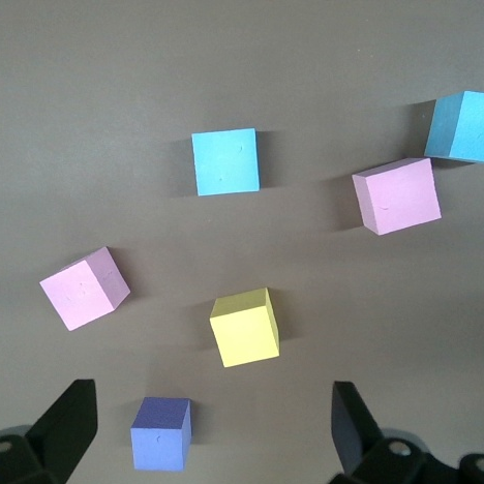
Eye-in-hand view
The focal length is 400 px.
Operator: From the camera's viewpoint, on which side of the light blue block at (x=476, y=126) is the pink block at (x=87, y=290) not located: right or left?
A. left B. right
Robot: B
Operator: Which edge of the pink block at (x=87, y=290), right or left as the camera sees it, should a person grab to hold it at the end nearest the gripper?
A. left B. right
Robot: B
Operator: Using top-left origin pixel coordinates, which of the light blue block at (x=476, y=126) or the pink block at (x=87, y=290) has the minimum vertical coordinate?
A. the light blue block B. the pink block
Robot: A
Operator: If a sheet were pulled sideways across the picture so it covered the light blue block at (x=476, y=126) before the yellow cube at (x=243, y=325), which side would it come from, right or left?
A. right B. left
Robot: A
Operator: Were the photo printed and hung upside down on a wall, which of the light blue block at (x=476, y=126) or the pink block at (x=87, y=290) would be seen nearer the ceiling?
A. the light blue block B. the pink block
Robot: B
